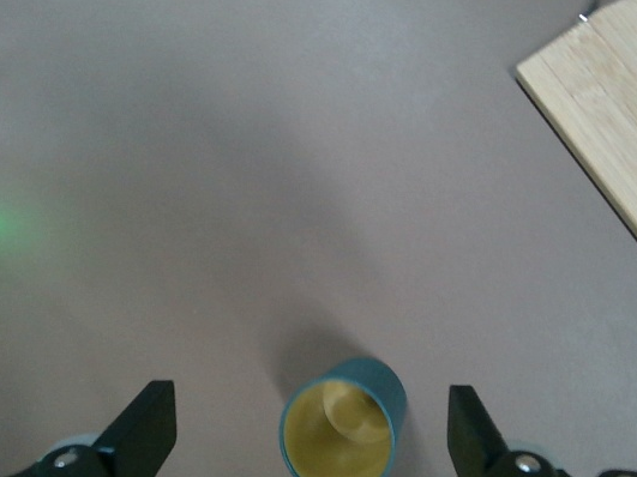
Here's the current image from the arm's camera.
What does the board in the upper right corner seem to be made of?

Light-coloured wood

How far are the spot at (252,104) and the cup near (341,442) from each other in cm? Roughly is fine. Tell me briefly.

Straight line: 32 centimetres.

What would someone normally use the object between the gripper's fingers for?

It is normally used for holding a drink.

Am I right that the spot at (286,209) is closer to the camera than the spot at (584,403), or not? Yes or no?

no

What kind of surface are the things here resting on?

They are on a plain, smooth greyish surface.

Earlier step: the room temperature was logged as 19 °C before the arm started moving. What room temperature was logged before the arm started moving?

The logged room temperature was 19 °C.

